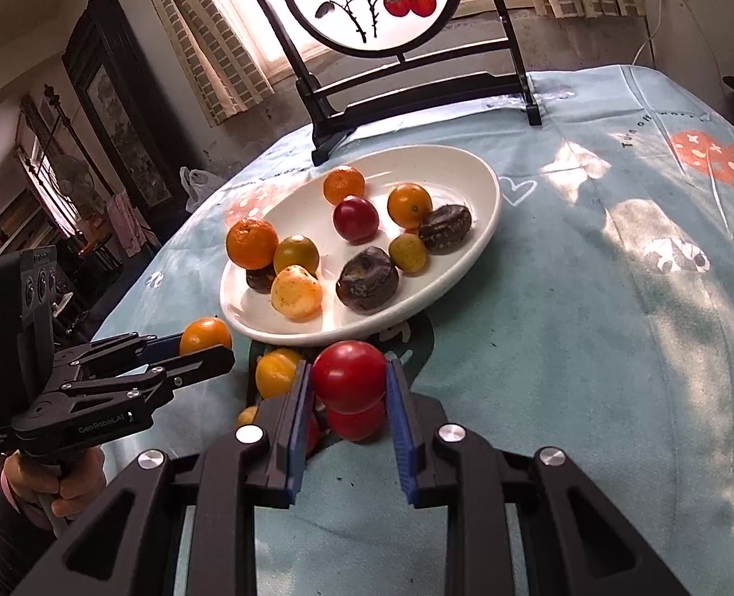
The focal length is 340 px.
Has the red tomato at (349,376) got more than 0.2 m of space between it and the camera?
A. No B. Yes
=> A
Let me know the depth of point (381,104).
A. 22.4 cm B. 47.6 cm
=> B
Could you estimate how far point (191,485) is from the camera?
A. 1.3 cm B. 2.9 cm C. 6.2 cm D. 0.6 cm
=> C
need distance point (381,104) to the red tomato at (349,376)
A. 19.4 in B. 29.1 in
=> A
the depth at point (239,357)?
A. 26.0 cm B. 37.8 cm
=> A
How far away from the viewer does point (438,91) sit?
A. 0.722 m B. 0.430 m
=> B
